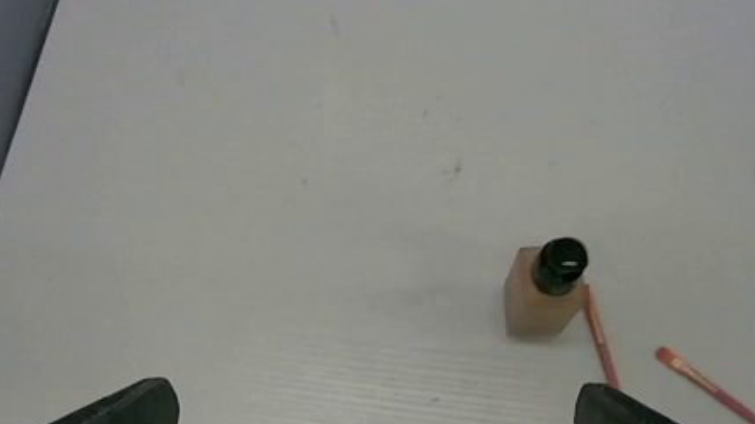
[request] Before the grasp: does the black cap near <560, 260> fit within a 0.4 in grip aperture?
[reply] No
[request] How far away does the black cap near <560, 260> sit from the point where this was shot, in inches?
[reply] 12.1 in
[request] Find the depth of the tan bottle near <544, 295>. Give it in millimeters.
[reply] 330 mm
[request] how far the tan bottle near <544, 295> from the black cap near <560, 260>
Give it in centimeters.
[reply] 2.8 cm
